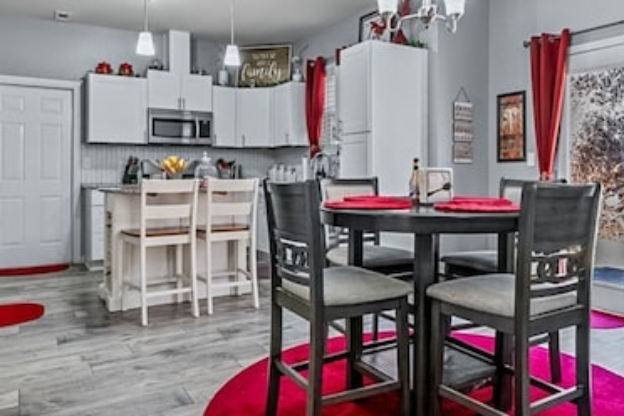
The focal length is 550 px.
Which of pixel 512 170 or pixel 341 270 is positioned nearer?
pixel 341 270

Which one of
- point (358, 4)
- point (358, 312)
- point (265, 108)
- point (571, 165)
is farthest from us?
point (265, 108)

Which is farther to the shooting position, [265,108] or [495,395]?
[265,108]

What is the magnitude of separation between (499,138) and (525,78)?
583mm

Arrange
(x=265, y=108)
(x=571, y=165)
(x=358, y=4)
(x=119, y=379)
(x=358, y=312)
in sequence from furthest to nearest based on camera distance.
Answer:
(x=265, y=108) → (x=358, y=4) → (x=571, y=165) → (x=119, y=379) → (x=358, y=312)

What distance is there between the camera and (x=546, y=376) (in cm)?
277

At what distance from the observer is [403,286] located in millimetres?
2135

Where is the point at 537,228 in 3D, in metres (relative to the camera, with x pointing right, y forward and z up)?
(0.71, 1.68, -0.07)

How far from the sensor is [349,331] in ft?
8.19

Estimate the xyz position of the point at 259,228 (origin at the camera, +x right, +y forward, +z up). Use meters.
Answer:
(-0.66, 7.27, -0.26)

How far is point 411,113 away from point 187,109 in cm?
307

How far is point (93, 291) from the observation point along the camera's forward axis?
197 inches

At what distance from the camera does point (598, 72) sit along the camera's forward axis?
3.90 metres

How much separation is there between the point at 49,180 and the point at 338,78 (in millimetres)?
3464

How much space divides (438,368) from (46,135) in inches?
220

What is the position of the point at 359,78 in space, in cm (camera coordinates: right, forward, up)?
(43, 472, 114)

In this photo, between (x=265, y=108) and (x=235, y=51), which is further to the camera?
(x=265, y=108)

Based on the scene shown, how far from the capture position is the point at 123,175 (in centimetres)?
671

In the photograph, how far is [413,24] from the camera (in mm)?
4885

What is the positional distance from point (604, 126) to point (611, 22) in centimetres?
76

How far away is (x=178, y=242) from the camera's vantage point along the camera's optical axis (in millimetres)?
4107

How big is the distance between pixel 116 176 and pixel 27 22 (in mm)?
1920

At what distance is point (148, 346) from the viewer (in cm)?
343
